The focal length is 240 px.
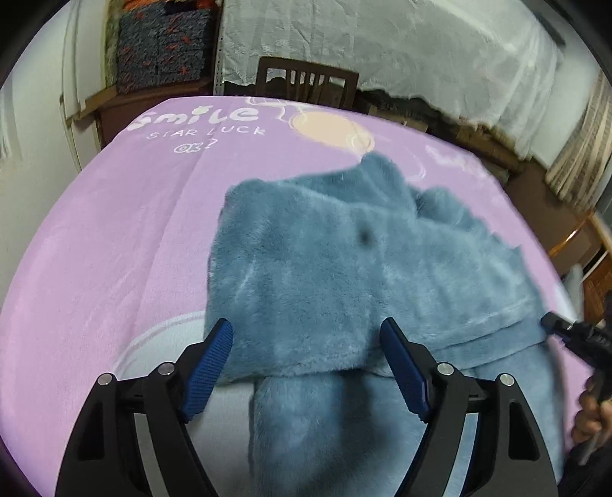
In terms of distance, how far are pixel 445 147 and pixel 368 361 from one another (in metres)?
0.621

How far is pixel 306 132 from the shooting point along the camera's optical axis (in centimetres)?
34.1

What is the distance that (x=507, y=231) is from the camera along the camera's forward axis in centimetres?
32.7

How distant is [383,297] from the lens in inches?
5.43

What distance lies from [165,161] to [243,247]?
0.195 m

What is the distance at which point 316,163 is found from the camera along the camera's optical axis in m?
0.282

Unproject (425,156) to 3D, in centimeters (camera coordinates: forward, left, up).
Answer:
(41.5, -24.8, 21.4)

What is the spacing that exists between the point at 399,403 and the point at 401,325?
0.159 feet

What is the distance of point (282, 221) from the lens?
0.156 meters

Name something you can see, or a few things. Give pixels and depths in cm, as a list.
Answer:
- purple blanket (126,229): 16.3 cm
- wooden chair (306,83): 64.7 cm
- fluffy blue garment (336,275): 14.1 cm
- peach circle (329,130): 36.5 cm

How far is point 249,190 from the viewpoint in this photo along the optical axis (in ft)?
0.534

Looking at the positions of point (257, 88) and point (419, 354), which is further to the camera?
point (257, 88)

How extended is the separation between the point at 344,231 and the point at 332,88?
33.18 inches

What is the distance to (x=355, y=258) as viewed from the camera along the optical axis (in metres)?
0.152

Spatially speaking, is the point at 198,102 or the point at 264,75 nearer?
the point at 198,102

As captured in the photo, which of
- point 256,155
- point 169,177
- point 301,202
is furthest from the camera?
point 256,155

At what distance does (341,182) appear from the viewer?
0.697 ft

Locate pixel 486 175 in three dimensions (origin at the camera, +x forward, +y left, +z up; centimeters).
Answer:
(48.3, -49.8, 23.1)
